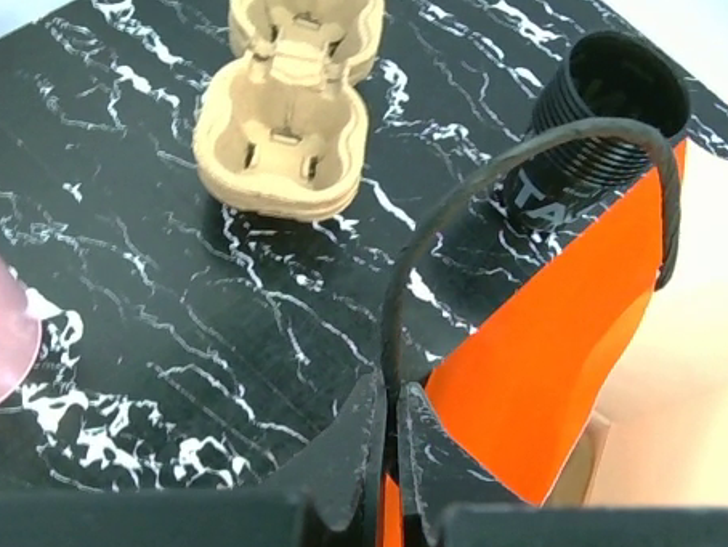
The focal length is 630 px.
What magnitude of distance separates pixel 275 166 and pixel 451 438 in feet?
1.216

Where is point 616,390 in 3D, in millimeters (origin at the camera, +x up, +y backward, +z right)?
(-66, -340, 142)

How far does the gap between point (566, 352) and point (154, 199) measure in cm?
34.5

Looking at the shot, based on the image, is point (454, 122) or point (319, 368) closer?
point (319, 368)

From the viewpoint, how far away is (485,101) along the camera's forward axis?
0.545 meters

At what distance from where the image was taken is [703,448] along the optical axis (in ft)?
0.917

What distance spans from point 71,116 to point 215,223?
13.0cm

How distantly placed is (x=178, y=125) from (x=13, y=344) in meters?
0.198

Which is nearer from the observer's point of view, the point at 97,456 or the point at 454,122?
the point at 97,456

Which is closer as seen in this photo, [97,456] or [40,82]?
[97,456]

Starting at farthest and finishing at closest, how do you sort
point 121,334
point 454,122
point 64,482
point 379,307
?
1. point 454,122
2. point 379,307
3. point 121,334
4. point 64,482

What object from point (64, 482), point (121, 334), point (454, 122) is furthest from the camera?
point (454, 122)

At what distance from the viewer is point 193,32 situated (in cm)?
51.5

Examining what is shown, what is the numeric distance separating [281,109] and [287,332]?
155 mm

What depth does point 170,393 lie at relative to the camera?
393 mm

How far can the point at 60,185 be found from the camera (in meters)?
0.439

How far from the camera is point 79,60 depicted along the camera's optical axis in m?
0.484

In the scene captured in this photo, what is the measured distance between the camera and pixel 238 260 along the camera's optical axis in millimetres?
439

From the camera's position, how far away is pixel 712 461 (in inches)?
10.65

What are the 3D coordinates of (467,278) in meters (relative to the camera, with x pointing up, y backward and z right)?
(-0.004, -0.467, 0.078)

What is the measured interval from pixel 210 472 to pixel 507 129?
0.362m

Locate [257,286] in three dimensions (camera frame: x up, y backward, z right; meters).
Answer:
(-0.009, -0.434, -0.072)

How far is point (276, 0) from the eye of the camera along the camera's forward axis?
496mm
